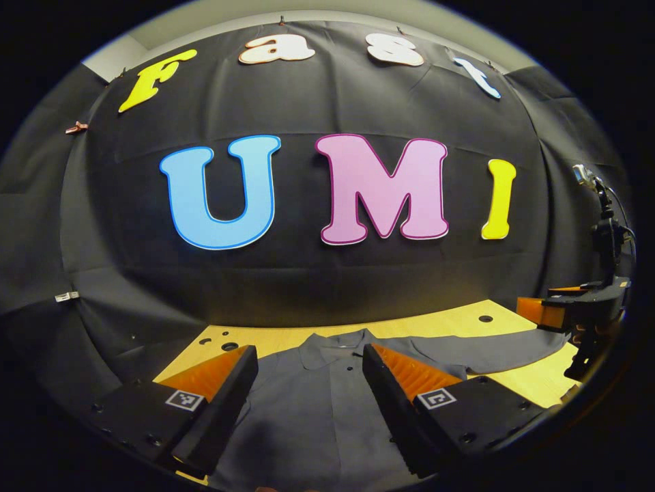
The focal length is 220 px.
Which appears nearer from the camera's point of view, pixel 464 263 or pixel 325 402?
pixel 325 402

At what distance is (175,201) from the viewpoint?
1.595 feet

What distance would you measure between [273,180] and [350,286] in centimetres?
39.2

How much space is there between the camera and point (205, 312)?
634 millimetres

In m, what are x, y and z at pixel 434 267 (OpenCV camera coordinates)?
(0.330, 0.073, 0.615)

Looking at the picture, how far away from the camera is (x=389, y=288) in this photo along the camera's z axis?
630 mm

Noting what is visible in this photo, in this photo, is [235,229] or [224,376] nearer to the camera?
[224,376]

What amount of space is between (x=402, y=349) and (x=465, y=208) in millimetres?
490

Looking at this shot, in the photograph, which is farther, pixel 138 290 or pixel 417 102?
pixel 138 290

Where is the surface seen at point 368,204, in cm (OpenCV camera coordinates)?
(10.3, -11.7, 53.3)

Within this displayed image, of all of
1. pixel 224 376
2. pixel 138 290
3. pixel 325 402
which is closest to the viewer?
pixel 224 376

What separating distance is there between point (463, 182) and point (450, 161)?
8.1 centimetres

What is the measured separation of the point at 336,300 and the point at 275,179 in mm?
423

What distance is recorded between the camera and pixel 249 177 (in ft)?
1.633

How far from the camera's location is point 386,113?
18.52 inches

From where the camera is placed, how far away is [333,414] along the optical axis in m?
0.283

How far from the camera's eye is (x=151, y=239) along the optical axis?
0.510 m

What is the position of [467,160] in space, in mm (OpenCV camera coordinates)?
(428, -290, 513)

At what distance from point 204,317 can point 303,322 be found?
1.162ft

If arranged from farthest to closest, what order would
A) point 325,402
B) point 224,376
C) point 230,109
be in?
1. point 230,109
2. point 325,402
3. point 224,376

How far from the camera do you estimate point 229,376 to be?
0.095m

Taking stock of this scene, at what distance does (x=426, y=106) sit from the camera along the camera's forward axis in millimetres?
462

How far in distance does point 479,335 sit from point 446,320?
5.61 inches
